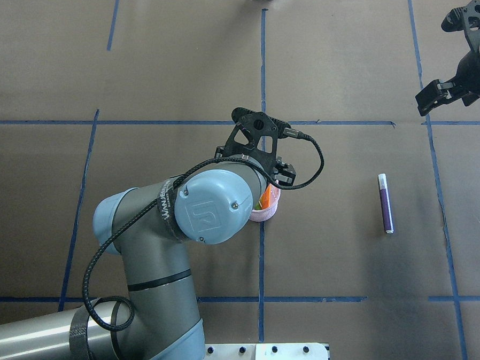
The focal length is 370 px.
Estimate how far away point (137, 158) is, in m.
0.863
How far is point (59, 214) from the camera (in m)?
0.817
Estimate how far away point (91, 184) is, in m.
0.835
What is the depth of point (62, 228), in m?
0.802
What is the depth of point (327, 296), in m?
0.761
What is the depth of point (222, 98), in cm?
92.3
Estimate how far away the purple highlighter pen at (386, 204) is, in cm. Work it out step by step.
Edges: (382, 174), (389, 234)
True span ≈ 13.5 cm
Span in the image = √((389 − 382)² + (234 − 174)²) = 60 px
Distance = focal length × true span / span in the image = 370 × 13.5 / 60 = 83.2 cm
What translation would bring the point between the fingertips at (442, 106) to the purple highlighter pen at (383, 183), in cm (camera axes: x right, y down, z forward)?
-7.3, 15.1, 13.1
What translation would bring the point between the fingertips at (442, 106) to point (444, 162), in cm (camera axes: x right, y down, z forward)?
7.5, 10.3, 15.6
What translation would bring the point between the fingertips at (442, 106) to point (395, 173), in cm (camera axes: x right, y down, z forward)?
-3.9, 13.0, 15.0
